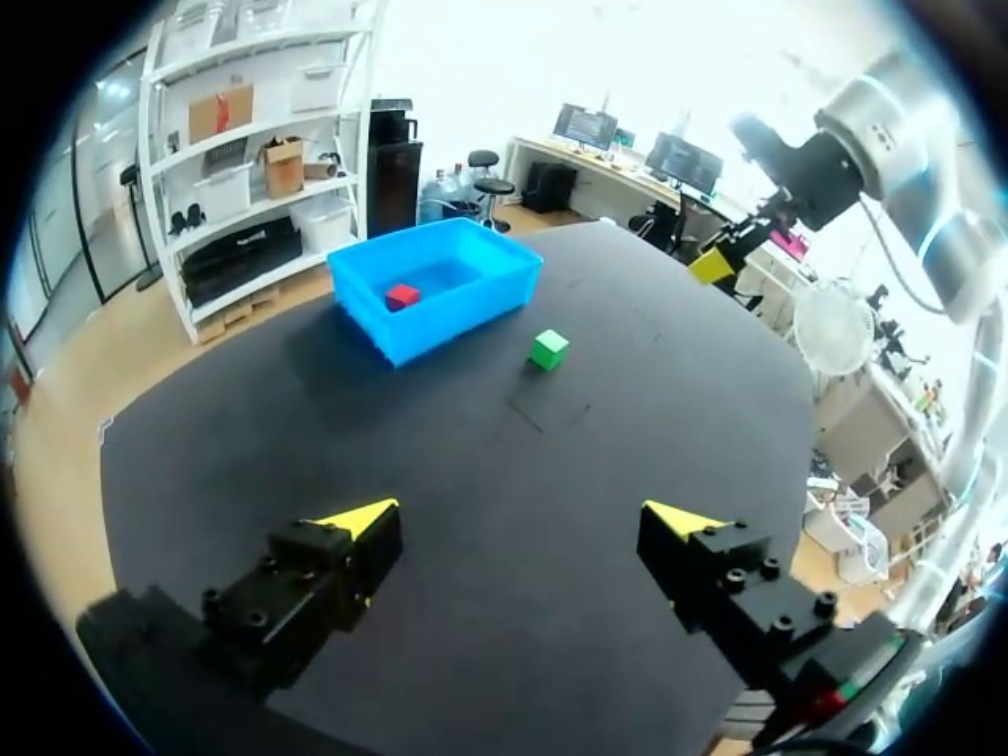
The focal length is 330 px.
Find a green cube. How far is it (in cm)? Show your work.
Position in the image: (552, 345)
Edges: (537, 365), (559, 335)
Apparent span = √((559 − 537)² + (365 − 335)²) = 37 px
True span ≈ 4.3 cm
Distance from the camera = focal length × true span ÷ apparent span = 330 × 4.3 ÷ 37 = 38.4 cm
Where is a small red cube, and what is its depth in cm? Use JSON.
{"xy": [400, 295], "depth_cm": 36.1}
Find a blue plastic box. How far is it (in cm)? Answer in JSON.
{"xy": [443, 255], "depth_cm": 47.6}
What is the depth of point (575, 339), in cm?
42.3
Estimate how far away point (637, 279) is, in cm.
60.2
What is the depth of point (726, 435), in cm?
36.4
